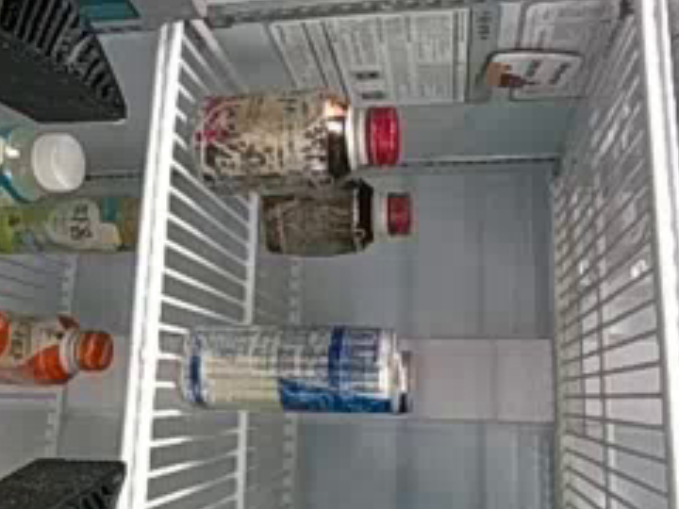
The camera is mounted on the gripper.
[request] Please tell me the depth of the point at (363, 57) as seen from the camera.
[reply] 47.9 centimetres.
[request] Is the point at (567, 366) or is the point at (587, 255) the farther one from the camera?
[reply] The point at (567, 366).
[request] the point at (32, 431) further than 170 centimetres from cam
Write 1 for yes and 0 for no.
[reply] 0
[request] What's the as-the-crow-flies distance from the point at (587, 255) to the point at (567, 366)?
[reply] 13.5 centimetres.
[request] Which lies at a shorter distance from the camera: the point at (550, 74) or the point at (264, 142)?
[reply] The point at (264, 142).
